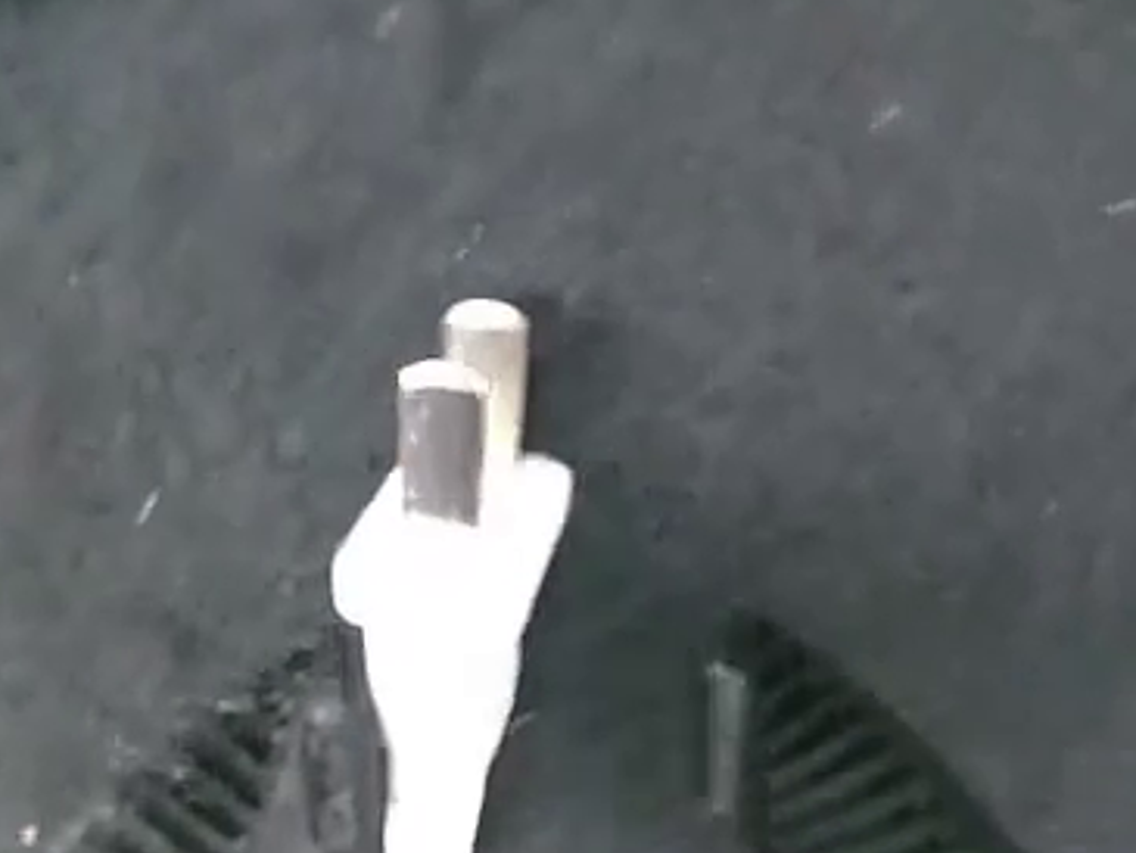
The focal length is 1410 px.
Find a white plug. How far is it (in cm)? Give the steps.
Position in the image: (440, 568)
Opposite edges: (334, 572), (524, 624)
Size in the image = sqrt((524 - 334)^2 + (624 - 572)^2) = 197 px
Actual size ≈ 1.6 cm
Depth = focal length * actual size / size in the image = 1410 * 1.6 / 197 = 11.5 cm
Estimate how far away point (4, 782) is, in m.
0.132
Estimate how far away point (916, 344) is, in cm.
11.6
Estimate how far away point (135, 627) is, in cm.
12.5
